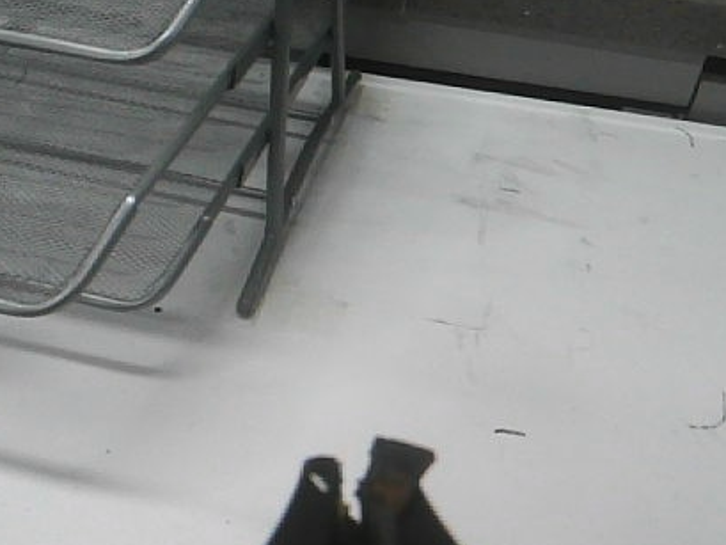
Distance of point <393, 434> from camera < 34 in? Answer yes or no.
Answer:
yes
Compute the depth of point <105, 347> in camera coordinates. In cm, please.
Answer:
45.2 cm
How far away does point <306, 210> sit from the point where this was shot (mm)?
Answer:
559 mm
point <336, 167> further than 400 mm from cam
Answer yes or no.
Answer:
yes
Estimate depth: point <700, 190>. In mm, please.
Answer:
607 mm
